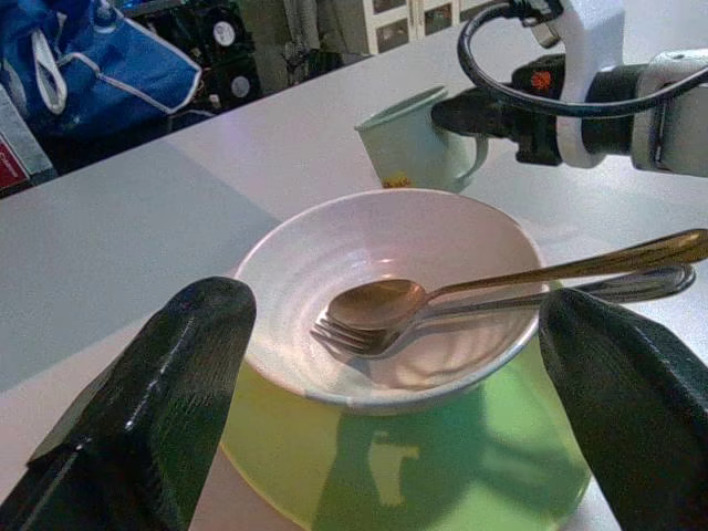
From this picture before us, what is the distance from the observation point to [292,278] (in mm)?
262

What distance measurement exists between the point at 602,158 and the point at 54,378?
0.365 m

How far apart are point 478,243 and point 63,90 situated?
0.650 m

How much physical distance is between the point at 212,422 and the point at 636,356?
0.233 ft

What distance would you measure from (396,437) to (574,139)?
0.592ft

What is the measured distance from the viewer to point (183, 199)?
47.8 cm

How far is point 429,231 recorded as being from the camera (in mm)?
267

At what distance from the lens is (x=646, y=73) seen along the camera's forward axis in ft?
0.709

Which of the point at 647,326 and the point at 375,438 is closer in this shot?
the point at 647,326

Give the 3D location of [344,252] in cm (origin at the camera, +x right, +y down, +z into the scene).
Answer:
(-0.9, -0.7, 27.6)

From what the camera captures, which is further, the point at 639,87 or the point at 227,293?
the point at 639,87

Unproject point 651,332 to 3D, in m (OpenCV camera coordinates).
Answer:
(0.046, 0.011, 0.072)

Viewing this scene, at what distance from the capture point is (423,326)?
23.4cm

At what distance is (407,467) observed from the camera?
197mm

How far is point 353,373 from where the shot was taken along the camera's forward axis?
23.6 cm

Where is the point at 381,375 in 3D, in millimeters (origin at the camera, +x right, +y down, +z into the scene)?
(11, 57, 233)

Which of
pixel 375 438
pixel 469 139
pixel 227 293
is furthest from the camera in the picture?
pixel 469 139

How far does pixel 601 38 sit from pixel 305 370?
0.223 metres

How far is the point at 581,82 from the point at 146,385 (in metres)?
0.247

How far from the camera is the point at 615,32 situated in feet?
0.753

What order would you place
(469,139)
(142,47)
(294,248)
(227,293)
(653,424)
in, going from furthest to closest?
(142,47) → (469,139) → (294,248) → (227,293) → (653,424)

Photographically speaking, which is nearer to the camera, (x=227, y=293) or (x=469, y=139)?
(x=227, y=293)

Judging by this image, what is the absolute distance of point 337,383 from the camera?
0.748ft
